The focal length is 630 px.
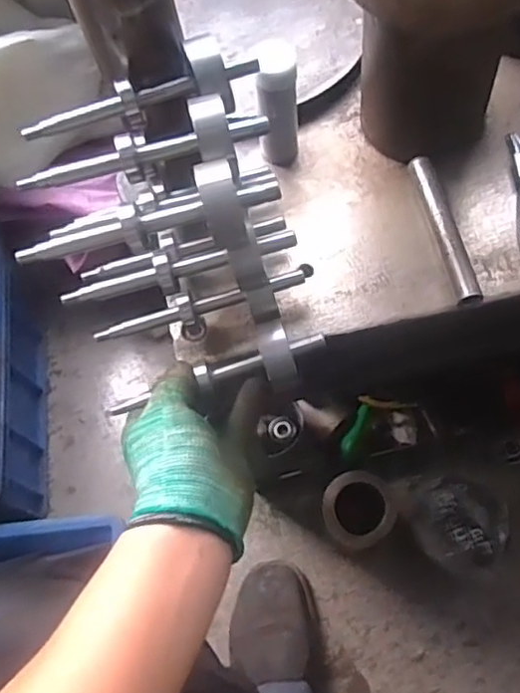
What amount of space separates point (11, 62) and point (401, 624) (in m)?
0.86

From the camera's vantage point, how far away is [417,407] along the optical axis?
2.892 feet

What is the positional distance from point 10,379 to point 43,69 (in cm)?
40.6

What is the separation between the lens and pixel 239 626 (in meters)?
0.80

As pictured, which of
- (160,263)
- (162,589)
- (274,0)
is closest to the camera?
(162,589)

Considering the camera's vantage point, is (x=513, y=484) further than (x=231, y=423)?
Yes

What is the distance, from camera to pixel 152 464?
39.2 centimetres

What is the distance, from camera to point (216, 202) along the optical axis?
379 millimetres

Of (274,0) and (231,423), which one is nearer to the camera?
(231,423)

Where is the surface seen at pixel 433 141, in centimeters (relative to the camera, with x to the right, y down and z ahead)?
(15.2, -17.5, 52.9)

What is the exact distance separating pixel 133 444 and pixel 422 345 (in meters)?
0.56

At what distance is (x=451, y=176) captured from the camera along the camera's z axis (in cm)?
54.8

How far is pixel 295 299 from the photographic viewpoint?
1.693ft

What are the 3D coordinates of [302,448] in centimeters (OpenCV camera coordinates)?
(6.5, 14.4, 88.6)

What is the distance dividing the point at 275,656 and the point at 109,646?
0.47 meters

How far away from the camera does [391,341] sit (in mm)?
882

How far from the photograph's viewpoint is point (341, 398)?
893 millimetres

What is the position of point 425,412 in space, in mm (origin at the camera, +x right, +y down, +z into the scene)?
(240, 95, 879)

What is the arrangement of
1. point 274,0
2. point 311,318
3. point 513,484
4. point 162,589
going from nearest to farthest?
point 162,589, point 311,318, point 274,0, point 513,484

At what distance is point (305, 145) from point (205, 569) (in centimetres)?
38.3

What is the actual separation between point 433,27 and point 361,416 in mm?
547

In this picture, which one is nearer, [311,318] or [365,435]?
[311,318]

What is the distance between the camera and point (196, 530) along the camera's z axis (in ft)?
1.23
